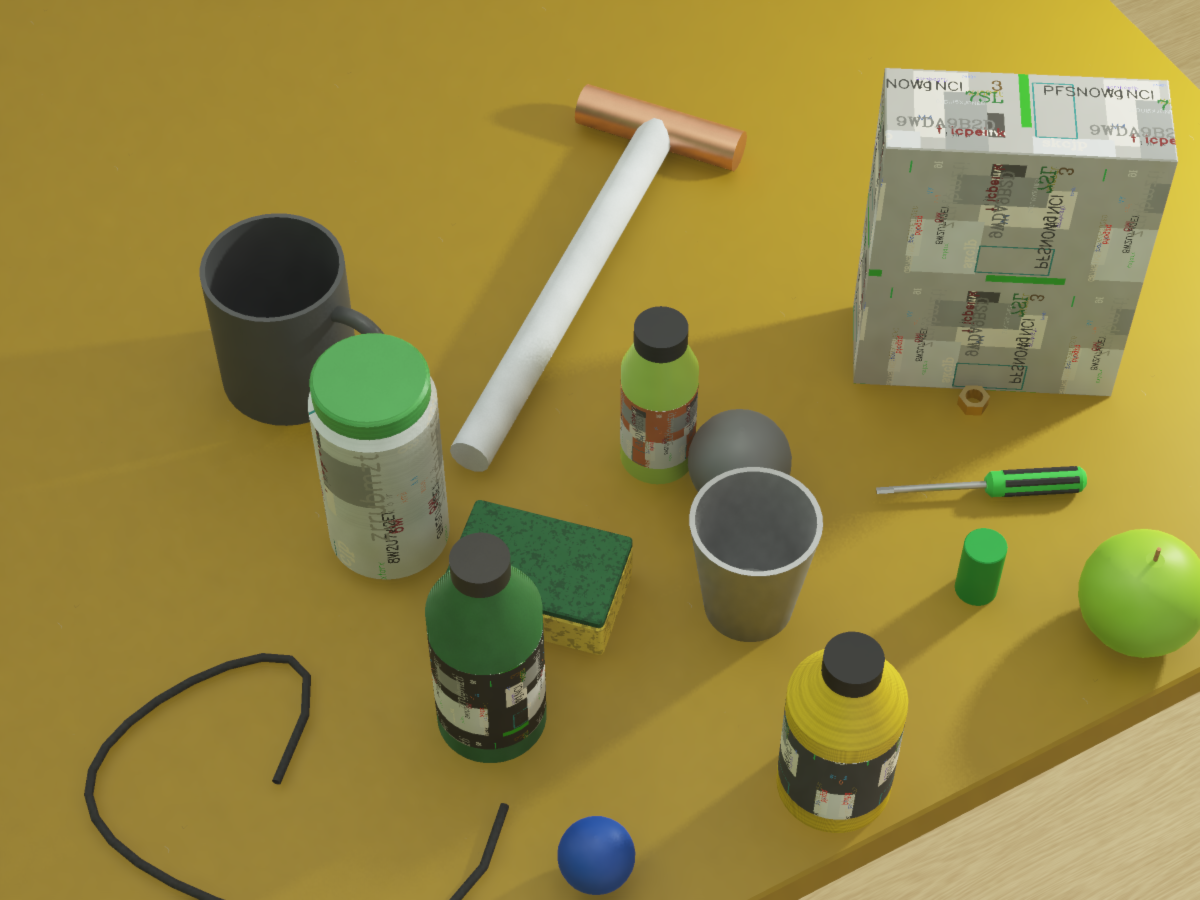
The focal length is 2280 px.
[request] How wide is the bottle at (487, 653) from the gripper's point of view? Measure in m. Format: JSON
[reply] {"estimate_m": 0.06}
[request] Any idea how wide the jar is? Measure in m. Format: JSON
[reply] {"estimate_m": 0.07}
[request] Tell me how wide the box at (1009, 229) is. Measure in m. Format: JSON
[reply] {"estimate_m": 0.16}
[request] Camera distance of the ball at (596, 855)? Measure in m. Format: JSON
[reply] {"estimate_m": 1.14}
